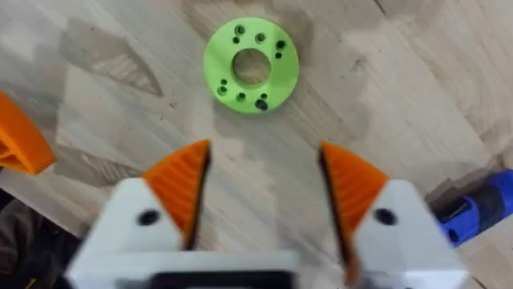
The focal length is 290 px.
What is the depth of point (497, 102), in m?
0.294
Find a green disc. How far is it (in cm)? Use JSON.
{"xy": [248, 33], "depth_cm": 25.6}
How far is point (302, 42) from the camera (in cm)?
27.6
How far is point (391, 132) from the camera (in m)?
0.312
